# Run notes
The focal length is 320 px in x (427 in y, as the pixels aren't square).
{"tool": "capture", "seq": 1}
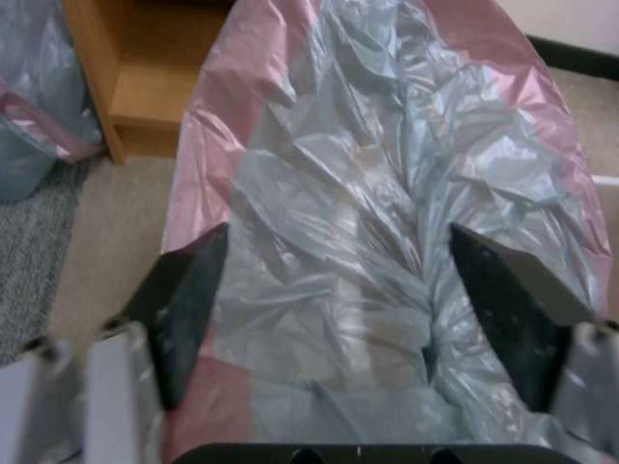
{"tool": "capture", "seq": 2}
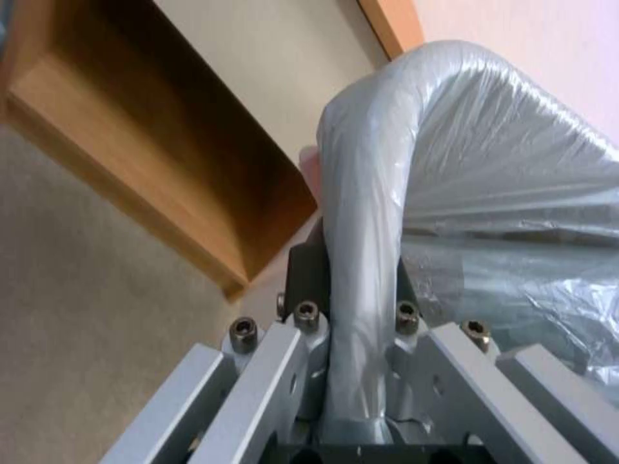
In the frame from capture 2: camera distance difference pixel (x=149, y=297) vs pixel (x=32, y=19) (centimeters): 14.8
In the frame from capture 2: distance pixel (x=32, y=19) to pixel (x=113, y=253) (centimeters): 23.3
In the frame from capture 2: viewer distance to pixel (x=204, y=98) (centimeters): 62.0
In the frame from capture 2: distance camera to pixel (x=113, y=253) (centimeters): 46.2
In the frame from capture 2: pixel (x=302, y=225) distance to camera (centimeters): 52.4
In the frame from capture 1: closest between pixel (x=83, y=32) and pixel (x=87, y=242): pixel (x=83, y=32)
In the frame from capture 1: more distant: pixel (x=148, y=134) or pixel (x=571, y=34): pixel (x=571, y=34)
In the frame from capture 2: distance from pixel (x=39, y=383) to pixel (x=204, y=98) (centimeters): 43.1
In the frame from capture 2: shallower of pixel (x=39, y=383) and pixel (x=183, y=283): pixel (x=39, y=383)
